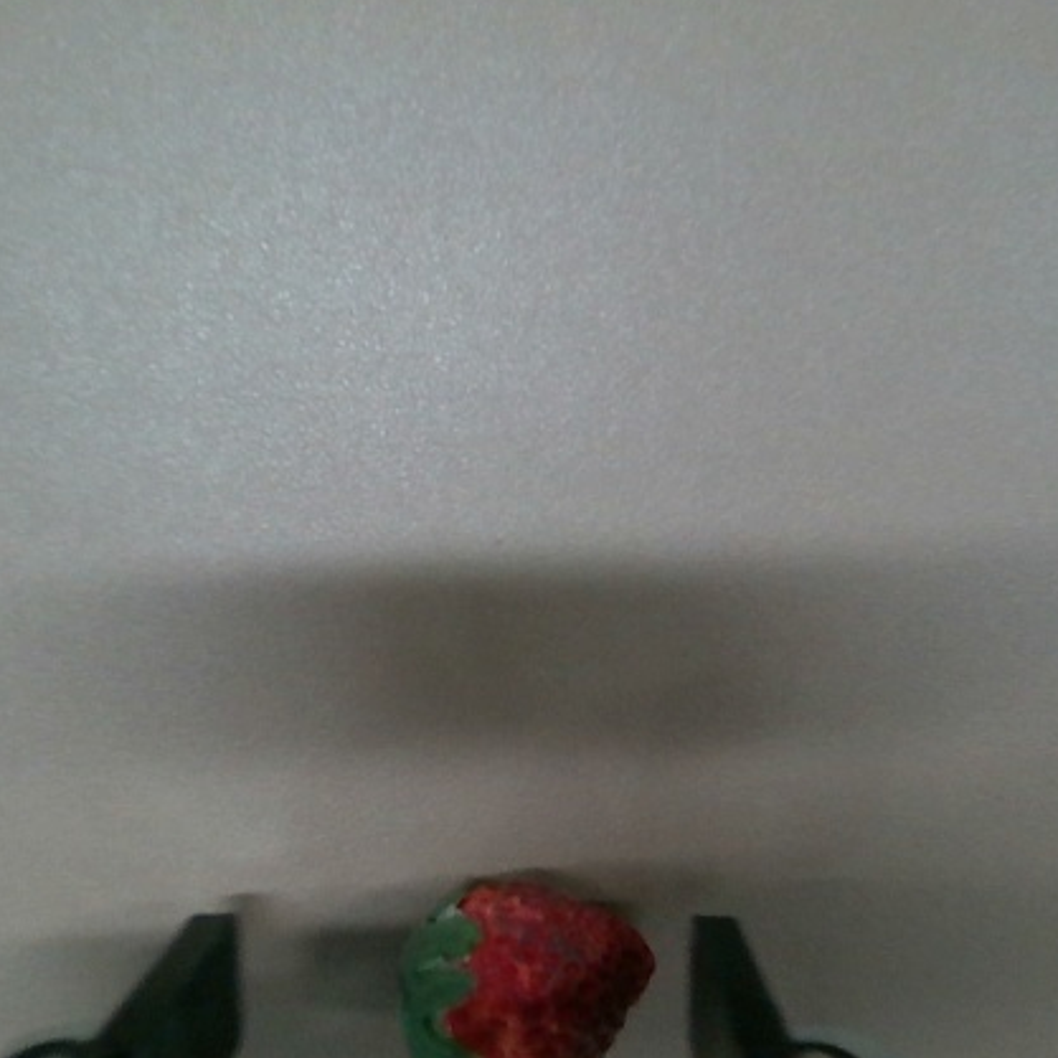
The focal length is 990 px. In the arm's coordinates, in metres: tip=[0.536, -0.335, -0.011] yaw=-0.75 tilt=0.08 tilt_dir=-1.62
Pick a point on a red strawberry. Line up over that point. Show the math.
Red strawberry: at (526, 978)
Where the gripper would land: (463, 956)
Error right in the picture ≈ 0.010 m
Error up in the picture ≈ 0.010 m (measured in the arm's xy plane; from this camera angle, the point appears below the landing spot)
Picture right, in the arm's axes = (cos(yaw), sin(yaw)) = (cos(-0.75), sin(-0.75)) = (0.732, -0.682)
Picture up, in the arm's axes = (-sin(yaw), cos(yaw)) = (0.682, 0.732)
Move = error right × picture right + error up × picture up = 0.010 × (0.732, -0.682) + 0.010 × (0.682, 0.732) = (0.014, 0.000) m
New position = tip + move = (0.536, -0.335) + (0.014, 0.000) = (0.550, -0.335) m
Distance to move = √(0.014² + 0.000²) = 0.014 m
Lined up before moving (within 0.02 m)? 0.014 < 0.02, so yes
